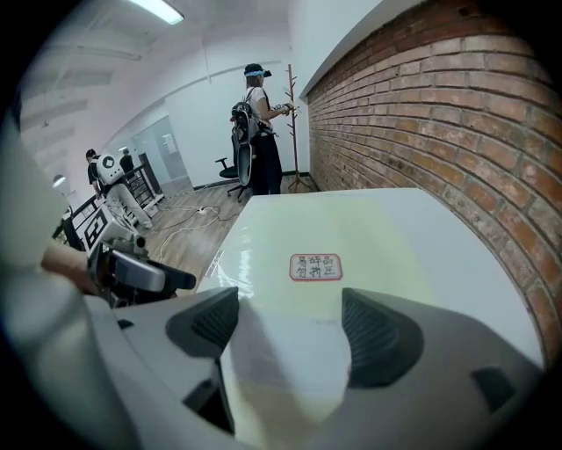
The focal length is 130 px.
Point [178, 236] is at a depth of 1.41 m.
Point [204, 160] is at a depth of 2.35 m.
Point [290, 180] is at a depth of 2.49 m.
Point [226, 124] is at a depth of 1.99 m.
